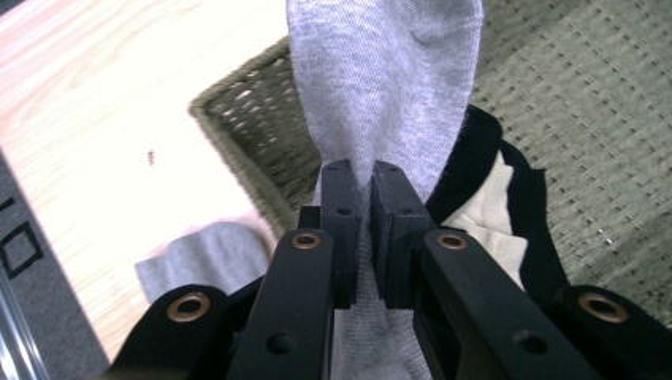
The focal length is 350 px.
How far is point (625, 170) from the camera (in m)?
0.264
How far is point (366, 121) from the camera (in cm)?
10.8
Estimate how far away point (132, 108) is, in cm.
30.9
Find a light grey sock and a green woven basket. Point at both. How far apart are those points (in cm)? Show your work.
Light grey sock: pixel (216, 257), depth ~ 27.3 cm
Green woven basket: pixel (574, 75), depth ~ 28.1 cm
Difference in the image plane ~ 32.7 cm
Depth difference = 28.1 - 27.3 = 0.8 cm
Distance = sqrt(difference in the image plane**2 + depth difference**2) = sqrt(32.7**2 + 0.8**2) = 32.7 cm
